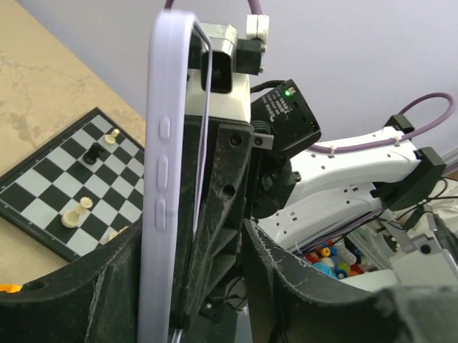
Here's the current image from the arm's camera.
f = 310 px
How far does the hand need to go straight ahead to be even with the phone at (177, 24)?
Around 0.018 metres.

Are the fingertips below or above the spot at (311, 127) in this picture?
Below.

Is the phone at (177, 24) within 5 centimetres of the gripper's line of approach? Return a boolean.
False

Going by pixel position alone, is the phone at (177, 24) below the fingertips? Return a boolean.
False.

